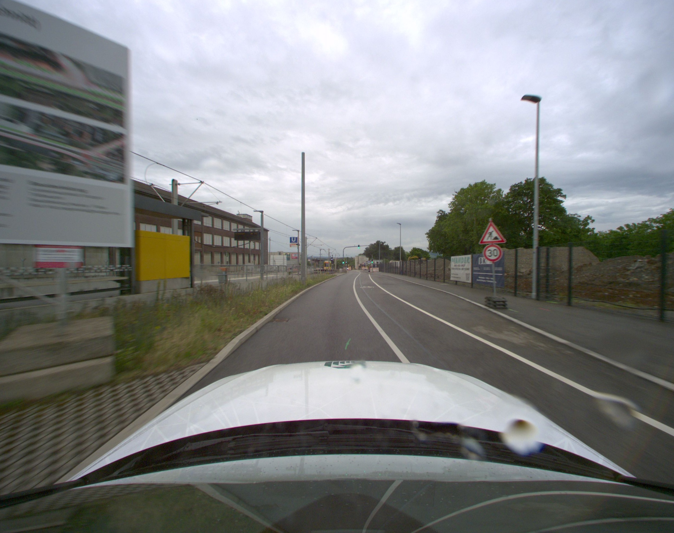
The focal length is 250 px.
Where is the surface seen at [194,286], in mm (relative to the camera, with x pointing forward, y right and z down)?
(10024, -5872, 832)

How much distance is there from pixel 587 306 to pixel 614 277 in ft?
55.7

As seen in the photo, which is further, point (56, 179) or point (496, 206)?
point (496, 206)

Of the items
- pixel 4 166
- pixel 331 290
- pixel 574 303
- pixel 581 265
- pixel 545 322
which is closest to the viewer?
pixel 4 166

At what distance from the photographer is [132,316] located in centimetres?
584

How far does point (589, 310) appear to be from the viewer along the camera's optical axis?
723 cm

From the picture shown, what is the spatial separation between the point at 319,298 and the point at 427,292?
608 centimetres

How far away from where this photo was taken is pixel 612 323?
5.70m

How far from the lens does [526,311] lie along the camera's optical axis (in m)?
7.41

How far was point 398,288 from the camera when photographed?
1616 centimetres

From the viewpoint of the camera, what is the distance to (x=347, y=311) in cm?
844

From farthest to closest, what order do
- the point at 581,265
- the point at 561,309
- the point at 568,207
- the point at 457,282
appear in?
the point at 568,207 > the point at 581,265 > the point at 457,282 > the point at 561,309

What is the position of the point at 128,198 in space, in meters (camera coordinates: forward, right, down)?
(3.89, -3.29, -1.02)

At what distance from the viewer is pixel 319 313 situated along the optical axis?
27.1 feet

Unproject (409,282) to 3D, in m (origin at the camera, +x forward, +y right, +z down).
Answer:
(21.95, 5.87, 1.47)

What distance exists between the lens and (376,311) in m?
8.51

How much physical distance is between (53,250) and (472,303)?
34.2 feet

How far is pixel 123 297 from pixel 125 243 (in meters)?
4.33

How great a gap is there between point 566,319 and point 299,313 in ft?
23.8

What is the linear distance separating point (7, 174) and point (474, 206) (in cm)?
6590

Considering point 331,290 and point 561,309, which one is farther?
point 331,290

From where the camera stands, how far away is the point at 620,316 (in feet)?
21.0

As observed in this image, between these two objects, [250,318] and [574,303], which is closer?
[250,318]
